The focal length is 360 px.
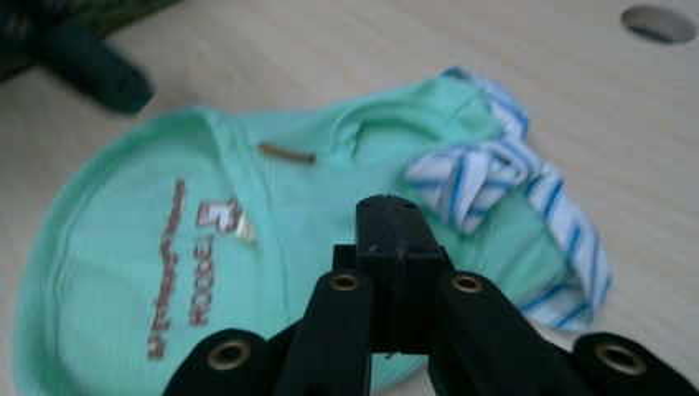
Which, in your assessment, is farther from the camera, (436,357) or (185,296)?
(185,296)

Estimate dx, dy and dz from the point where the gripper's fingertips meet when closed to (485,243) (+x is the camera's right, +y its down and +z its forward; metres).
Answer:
(0.055, 0.015, 0.055)

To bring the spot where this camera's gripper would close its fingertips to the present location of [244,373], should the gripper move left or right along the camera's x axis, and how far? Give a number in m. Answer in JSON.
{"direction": "left", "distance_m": 0.024}

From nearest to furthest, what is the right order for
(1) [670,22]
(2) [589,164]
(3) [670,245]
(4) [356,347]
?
(4) [356,347]
(3) [670,245]
(2) [589,164]
(1) [670,22]

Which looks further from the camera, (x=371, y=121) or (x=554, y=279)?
(x=371, y=121)

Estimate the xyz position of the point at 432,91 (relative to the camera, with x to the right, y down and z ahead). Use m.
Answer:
(0.048, -0.060, 0.203)

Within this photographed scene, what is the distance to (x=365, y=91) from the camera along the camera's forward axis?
235 mm

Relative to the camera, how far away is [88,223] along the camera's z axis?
193 mm

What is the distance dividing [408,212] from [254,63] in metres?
0.206

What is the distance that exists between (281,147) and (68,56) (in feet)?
0.331

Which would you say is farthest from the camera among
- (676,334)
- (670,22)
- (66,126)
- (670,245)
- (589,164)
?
(670,22)

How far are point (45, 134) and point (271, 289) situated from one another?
0.625 ft

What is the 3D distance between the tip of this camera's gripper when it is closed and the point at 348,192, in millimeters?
76

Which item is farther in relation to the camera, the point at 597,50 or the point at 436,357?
the point at 597,50

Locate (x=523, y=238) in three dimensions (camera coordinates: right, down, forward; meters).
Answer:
(0.081, 0.019, 0.165)

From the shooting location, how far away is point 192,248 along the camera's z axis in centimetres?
18.2

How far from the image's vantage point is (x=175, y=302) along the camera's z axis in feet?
0.551

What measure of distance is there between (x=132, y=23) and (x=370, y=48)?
0.642 ft

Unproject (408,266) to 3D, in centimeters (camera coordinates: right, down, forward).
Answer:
(1.2, 1.4, 7.3)

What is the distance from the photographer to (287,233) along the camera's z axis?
0.582ft

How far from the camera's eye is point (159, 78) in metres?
0.251

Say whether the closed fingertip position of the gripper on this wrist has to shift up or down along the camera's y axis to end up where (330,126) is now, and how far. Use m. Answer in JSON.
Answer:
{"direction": "up", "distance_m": 0.047}

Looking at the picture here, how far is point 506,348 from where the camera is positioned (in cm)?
5.2

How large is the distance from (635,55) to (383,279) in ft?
0.911

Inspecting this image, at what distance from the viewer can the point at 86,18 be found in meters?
0.267

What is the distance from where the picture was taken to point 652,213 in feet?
0.598

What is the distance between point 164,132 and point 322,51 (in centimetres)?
12.1
